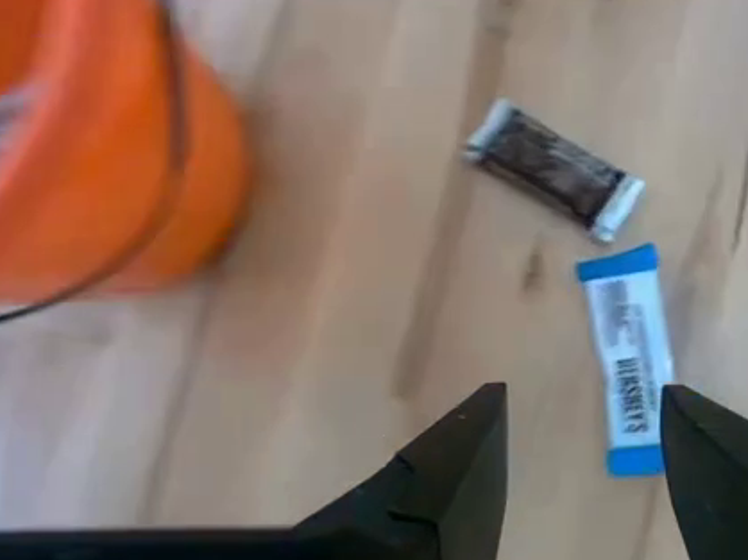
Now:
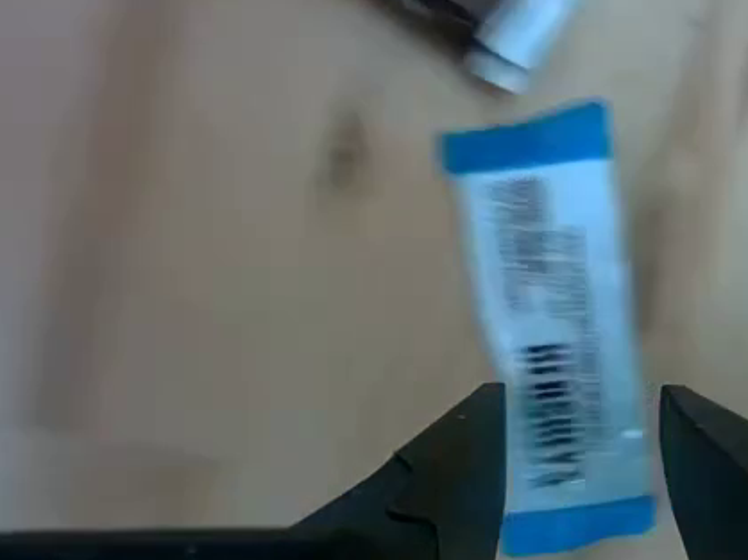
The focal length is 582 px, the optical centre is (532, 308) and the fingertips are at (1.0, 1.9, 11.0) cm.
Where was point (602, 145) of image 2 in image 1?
[653, 263]
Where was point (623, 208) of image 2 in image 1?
[664, 292]
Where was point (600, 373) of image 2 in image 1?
[652, 372]
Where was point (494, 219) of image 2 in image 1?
[601, 300]
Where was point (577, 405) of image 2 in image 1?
[643, 388]
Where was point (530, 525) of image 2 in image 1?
[626, 455]
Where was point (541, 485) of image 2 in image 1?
[628, 431]
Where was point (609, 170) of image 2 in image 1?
[656, 274]
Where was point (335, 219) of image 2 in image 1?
[526, 304]
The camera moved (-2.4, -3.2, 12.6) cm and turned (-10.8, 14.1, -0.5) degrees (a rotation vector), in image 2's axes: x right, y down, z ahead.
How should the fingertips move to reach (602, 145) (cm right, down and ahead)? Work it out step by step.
In image 1: (653, 263)
Lens distortion: small
Corrected for the turn = (653, 263) rotated by (10.8, -14.1, 0.5) degrees = (510, 152)
Parallax in x = 510 - 602 = -92 px
Pixels from centre = 510 - 532 = -22 px
Depth = (focal length · move right - pixels from centre · move ahead) / parallax = (582 · (-2.4) - (-22) · 12.6) / (-92) = (-1396.8 - (-277.2)) / (-92) = -1119.6 / (-92) = 12.2 cm
Right of the camera = (x - centre x) · depth / focal length = (602 - 532) · 12.2 / 582 = 1.5 cm
Down from the camera = (y - centre y) · depth / focal length = (145 - 308) · 12.2 / 582 = -3.4 cm
Offset = (right, down, depth) - fingertips = (1.5, -3.4, 12.2) - (1.0, 1.9, 11.0) = (0.5, -5.3, 1.2) cm
Would the fingertips close on that exact spot? no
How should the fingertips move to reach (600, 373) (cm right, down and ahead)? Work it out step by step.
In image 1: (652, 372)
Lens distortion: small
Corrected for the turn = (652, 372) rotated by (10.8, -14.1, 0.5) degrees = (506, 262)
Parallax in y = 262 - 373 = -111 px
Pixels from centre = 262 - 308 = -46 px
Depth = (focal length · move down - pixels from centre · move ahead) / parallax = (582 · (-3.2) - (-46) · 12.6) / (-111) = (-1862.4 - (-579.6)) / (-111) = -1282.8 / (-111) = 11.6 cm
Right of the camera = (x - centre x) · depth / focal length = (600 - 532) · 11.6 / 582 = 1.4 cm
Down from the camera = (y - centre y) · depth / focal length = (373 - 308) · 11.6 / 582 = 1.3 cm
Offset = (right, down, depth) - fingertips = (1.4, 1.3, 11.6) - (1.0, 1.9, 11.0) = (0.4, -0.6, 0.6) cm
Would the fingertips close on that exact spot? maybe
